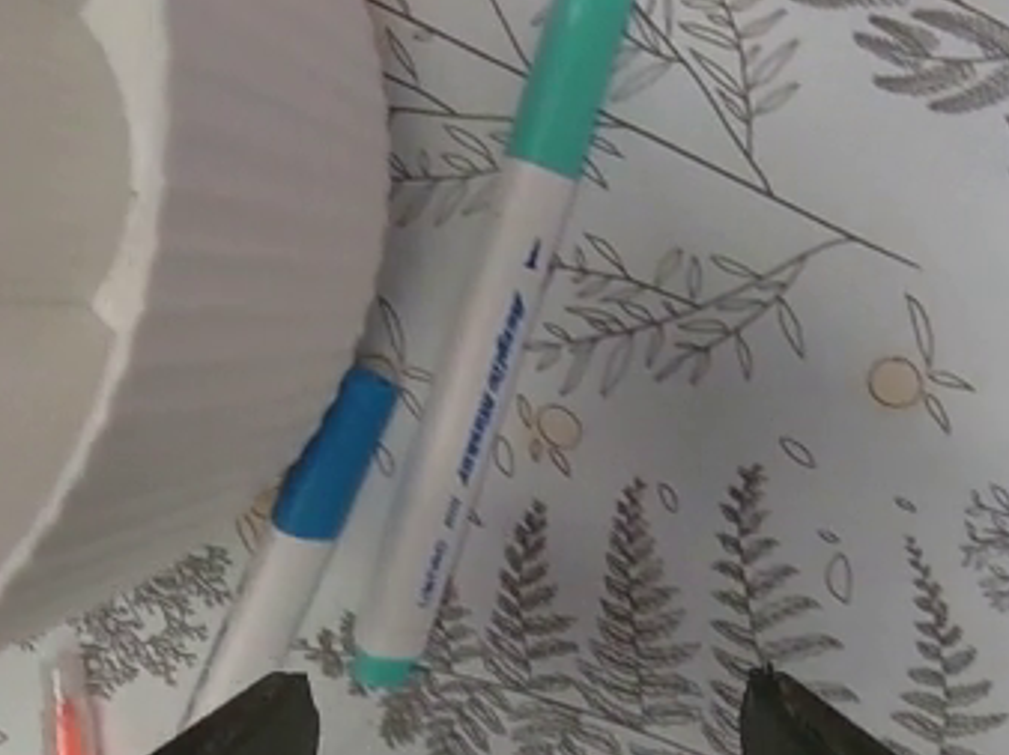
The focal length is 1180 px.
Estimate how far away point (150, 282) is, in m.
0.111
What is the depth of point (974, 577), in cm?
19.2
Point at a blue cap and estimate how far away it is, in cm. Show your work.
Location: (317, 493)
Endpoints: (298, 538), (370, 371)
Size in pixels = √((370 − 298)² + (538 − 371)²) = 182 px
True size ≈ 3.1 cm
Distance from the camera = focal length × true size ÷ size in pixels = 1180 × 3.1 ÷ 182 = 20.1 cm
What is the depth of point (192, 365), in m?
0.126
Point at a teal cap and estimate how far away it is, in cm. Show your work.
Location: (571, 76)
Endpoints: (536, 58), (610, 81)
Size in pixels = √((610 − 536)² + (81 − 58)²) = 77 px
True size ≈ 1.2 cm
Distance from the camera = focal length × true size ÷ size in pixels = 1180 × 1.2 ÷ 77 = 18.4 cm
